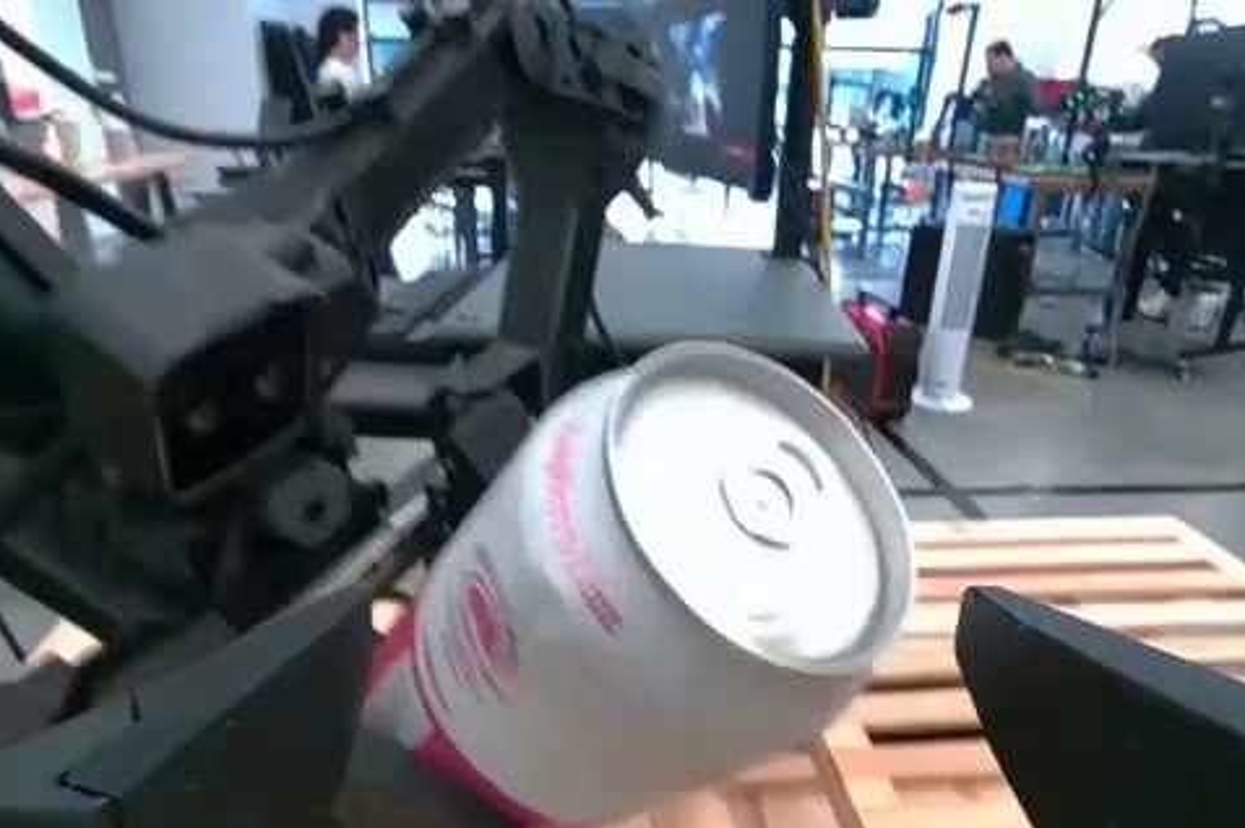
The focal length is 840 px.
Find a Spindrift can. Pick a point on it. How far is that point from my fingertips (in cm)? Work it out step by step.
Where the fingertips would meet: pixel (677, 616), depth: about 10.9 cm
Spindrift can: pixel (644, 634), depth: about 11.2 cm
Forward = object depth - fingertip depth = 11.2 - 10.9 = 0.3 cm
Right of the fingertips: about -0.4 cm
Down from the fingertips: about 0.3 cm
Total distance = sqrt(forward^2 + right^2 + down^2) = sqrt(0.3^2 + (-0.4)^2 + 0.3^2) = 0.6 cm
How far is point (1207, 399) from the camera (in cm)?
357.2
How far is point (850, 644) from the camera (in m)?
0.125
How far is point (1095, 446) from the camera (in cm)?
309.2
